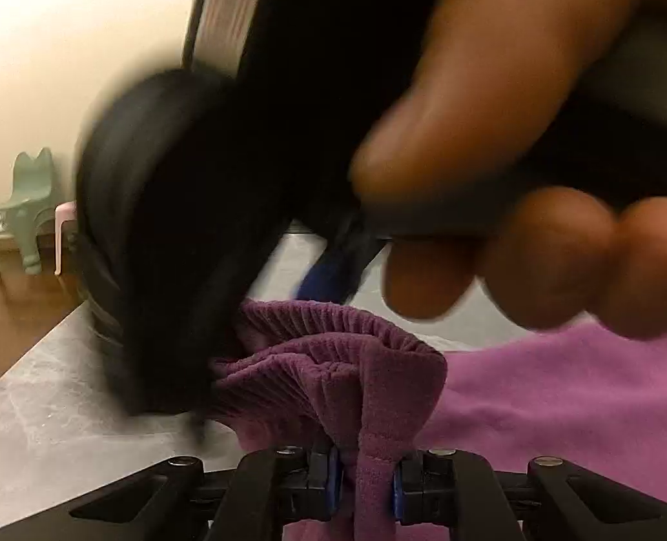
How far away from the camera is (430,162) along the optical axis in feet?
0.226

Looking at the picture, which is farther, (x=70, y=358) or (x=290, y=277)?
(x=290, y=277)

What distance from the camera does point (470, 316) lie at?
36.3cm

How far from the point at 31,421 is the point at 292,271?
0.894 ft

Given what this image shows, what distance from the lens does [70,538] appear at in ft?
0.200

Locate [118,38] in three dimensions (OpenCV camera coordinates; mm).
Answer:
(-923, -1005, 1744)

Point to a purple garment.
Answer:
(629, 431)

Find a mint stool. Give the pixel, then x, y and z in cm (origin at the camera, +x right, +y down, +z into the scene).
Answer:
(23, 211), at (-136.7, -29.0, 180.4)

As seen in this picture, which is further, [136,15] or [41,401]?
[136,15]

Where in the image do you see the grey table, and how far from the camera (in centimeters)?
[16, 431], 25.2 centimeters

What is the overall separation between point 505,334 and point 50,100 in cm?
226.9

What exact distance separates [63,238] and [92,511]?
215.1cm

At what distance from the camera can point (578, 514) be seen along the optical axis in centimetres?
6.8

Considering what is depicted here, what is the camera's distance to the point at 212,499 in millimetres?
91

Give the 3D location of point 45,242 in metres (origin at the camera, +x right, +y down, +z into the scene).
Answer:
(-1.334, -0.158, 1.952)

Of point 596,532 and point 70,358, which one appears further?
point 70,358

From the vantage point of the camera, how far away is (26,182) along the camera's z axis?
194.0 centimetres

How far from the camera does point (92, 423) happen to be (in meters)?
0.263

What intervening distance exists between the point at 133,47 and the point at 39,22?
1.901 ft

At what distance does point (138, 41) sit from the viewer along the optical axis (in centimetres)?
174.7
